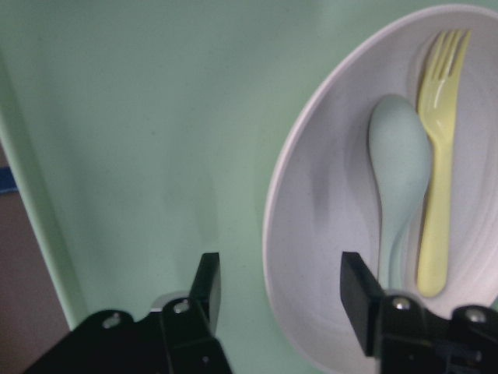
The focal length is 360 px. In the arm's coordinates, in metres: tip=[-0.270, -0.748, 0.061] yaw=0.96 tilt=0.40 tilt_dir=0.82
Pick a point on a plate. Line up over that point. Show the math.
Plate: pixel (322, 213)
Where the gripper would land: (270, 262)
Gap right in the image ≈ 0.038 m
Gap up in the image ≈ 0.014 m
Image right, in the arm's axes = (cos(yaw), sin(yaw)) = (cos(0.96), sin(0.96)) = (0.574, 0.819)
Image up, in the arm's axes = (-sin(yaw), cos(yaw)) = (-0.819, 0.574)
Move = gap right × image right + gap up × image up = 0.038 × (0.574, 0.819) + 0.014 × (-0.819, 0.574) = (0.010, 0.039) m
Goal = tip + move = (-0.270, -0.748) + (0.010, 0.039) = (-0.260, -0.709) m
Distance to move = √(0.010² + 0.039²) = 0.040 m
Already lined up (within 0.02 m)? 0.040 ≥ 0.02, so no
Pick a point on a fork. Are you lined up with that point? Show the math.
Fork: pixel (438, 93)
Where the gripper would land: (270, 262)
Gap right in the image ≈ 0.104 m
Gap up in the image ≈ 0.075 m
Image right, in the arm's axes = (cos(yaw), sin(yaw)) = (cos(0.96), sin(0.96)) = (0.574, 0.819)
Image up, in the arm's axes = (-sin(yaw), cos(yaw)) = (-0.819, 0.574)
Move = gap right × image right + gap up × image up = 0.104 × (0.574, 0.819) + 0.075 × (-0.819, 0.574) = (-0.002, 0.128) m
Goal = tip + move = (-0.270, -0.748) + (-0.002, 0.128) = (-0.272, -0.620) m
Distance to move = √((-0.002)² + 0.128²) = 0.128 m
Lined up (within 0.02 m)? 0.128 ≥ 0.02, so no
